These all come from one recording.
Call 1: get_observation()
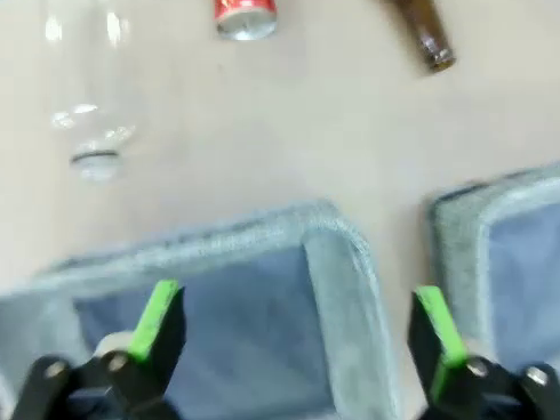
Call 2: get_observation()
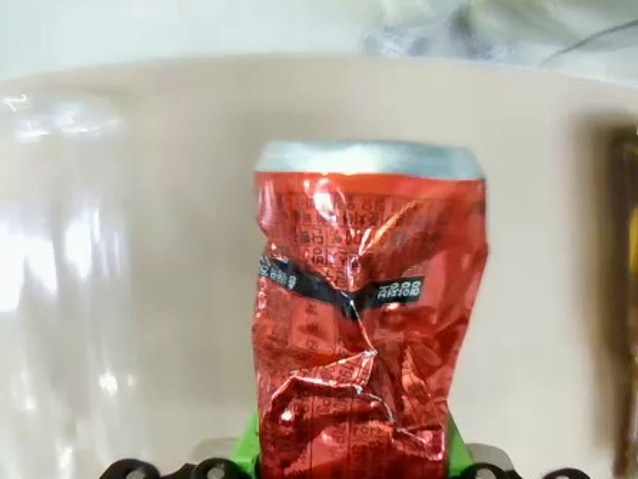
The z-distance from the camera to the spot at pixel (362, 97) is 216 millimeters.
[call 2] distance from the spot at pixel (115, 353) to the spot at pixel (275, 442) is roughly 157 millimeters
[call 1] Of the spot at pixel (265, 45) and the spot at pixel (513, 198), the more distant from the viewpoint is the spot at pixel (265, 45).
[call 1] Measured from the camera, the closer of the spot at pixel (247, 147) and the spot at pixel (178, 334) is the spot at pixel (178, 334).
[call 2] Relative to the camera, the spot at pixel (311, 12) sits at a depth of 898 millimeters.
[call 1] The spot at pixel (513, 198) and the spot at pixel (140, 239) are 298 millimeters apart.
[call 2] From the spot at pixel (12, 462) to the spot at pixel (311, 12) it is 869 millimeters.
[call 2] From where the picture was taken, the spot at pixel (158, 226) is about 222 millimeters away.
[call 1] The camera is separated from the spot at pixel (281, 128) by 346 millimeters.
